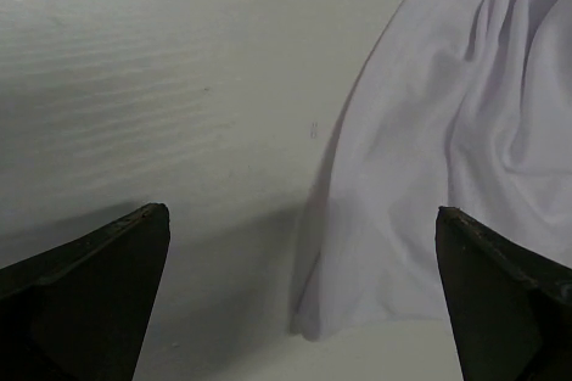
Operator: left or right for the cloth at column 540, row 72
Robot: right
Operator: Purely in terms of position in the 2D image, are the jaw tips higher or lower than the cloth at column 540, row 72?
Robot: lower
